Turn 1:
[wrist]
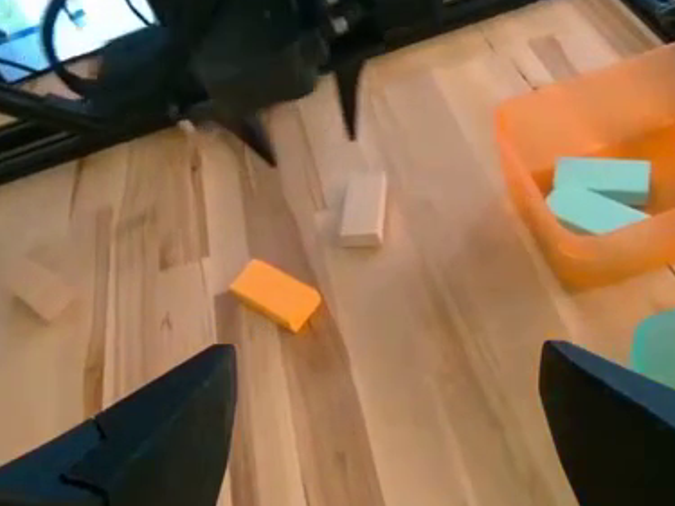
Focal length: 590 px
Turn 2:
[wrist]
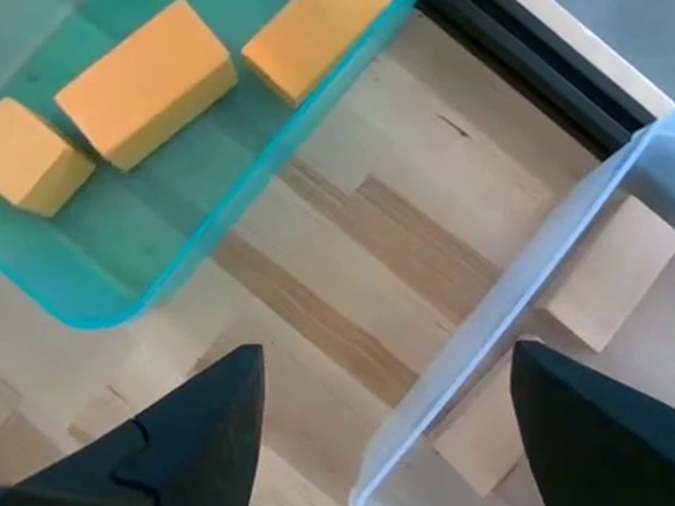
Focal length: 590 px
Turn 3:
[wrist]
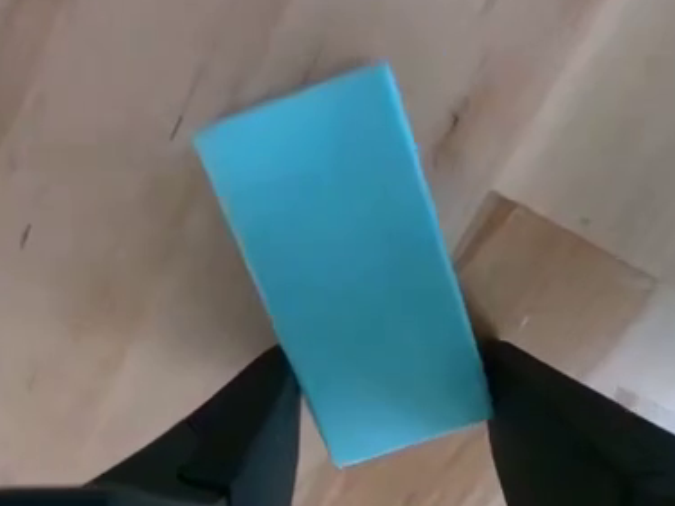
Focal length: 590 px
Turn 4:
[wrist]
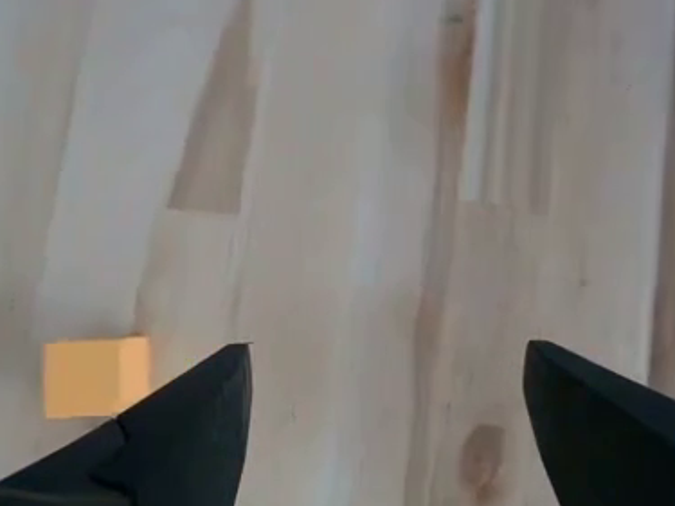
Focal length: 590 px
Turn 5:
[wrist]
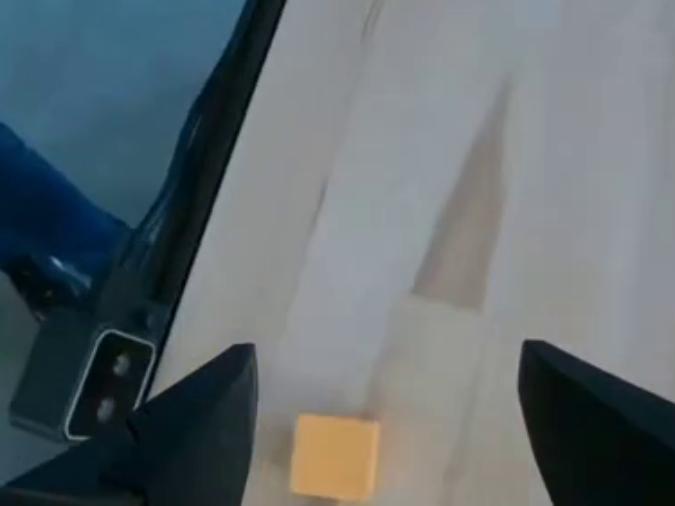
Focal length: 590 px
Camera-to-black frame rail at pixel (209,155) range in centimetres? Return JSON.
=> {"result_cm": 29.0}
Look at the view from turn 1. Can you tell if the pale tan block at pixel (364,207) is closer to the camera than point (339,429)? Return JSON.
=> {"result": false}
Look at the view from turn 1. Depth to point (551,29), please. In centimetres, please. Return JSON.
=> {"result_cm": 53.9}
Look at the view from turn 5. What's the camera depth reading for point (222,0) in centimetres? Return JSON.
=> {"result_cm": 136.4}
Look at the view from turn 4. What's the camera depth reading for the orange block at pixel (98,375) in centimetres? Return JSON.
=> {"result_cm": 22.0}
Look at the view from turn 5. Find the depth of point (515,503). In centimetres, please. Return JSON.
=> {"result_cm": 23.1}
